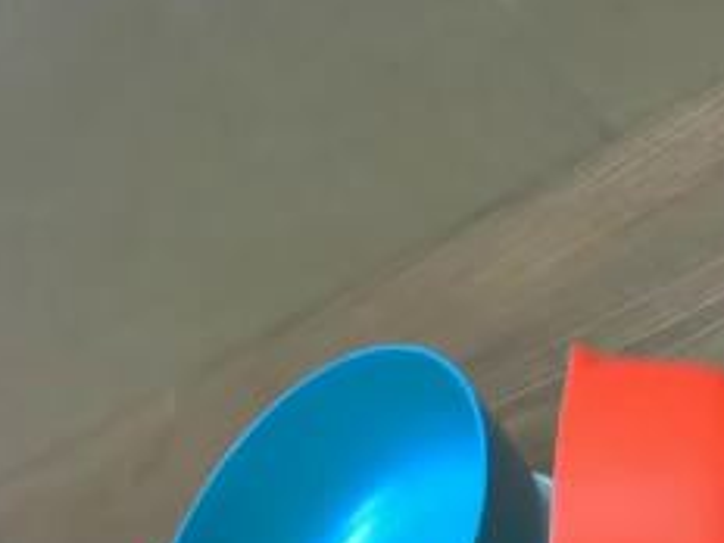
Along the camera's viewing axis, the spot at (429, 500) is 42 centimetres out.
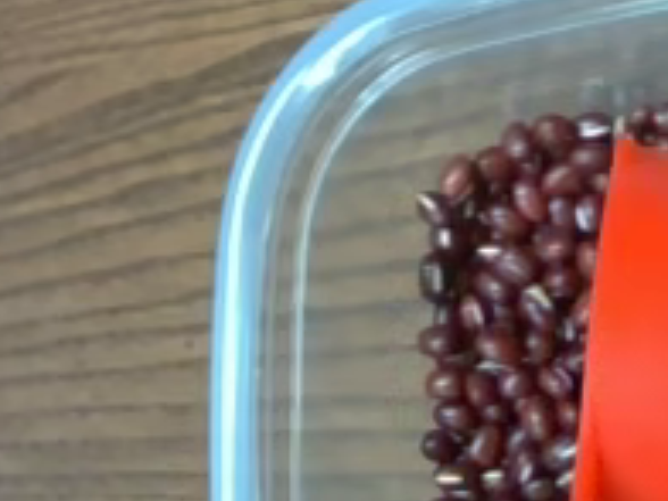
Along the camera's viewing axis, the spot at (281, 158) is 17 centimetres out.
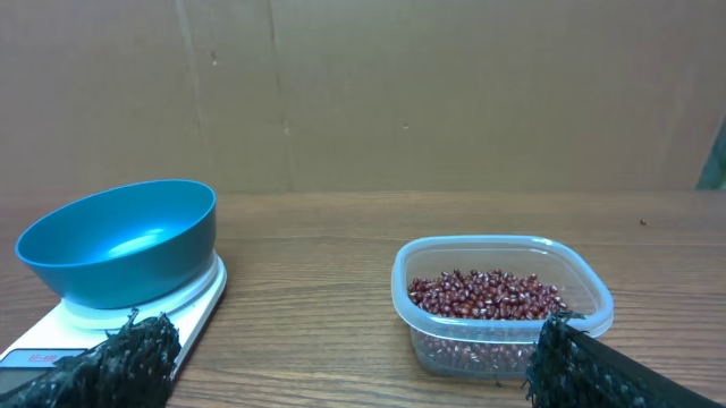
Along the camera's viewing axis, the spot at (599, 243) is 46 centimetres out.
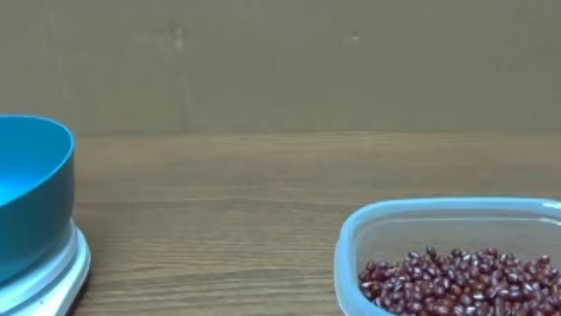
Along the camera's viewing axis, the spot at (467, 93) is 59 centimetres out.
